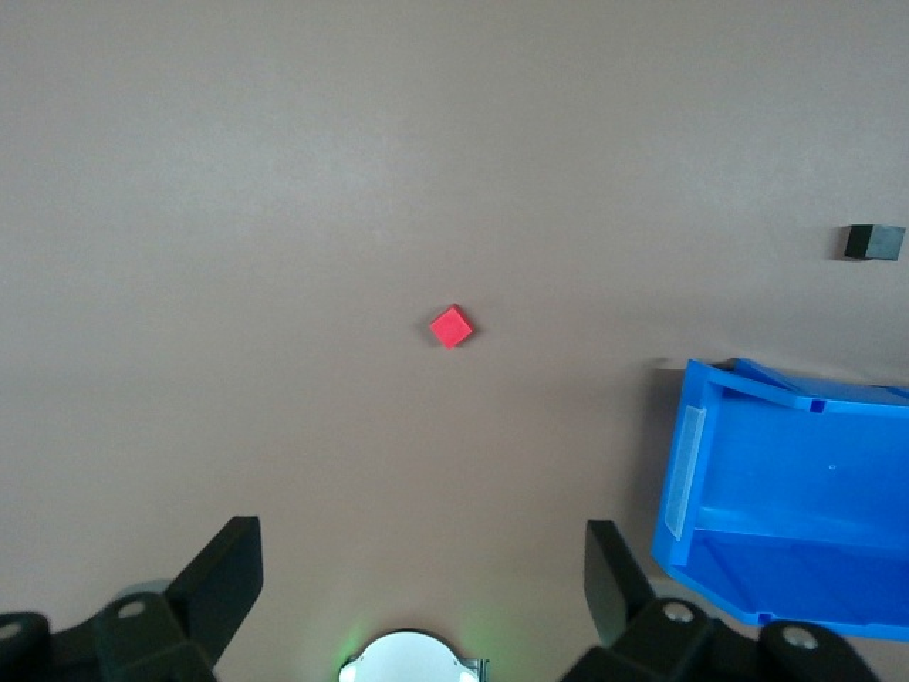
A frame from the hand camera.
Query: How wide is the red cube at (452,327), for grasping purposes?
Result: 4.0 centimetres
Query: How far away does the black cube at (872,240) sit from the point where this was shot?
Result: 57.1 centimetres
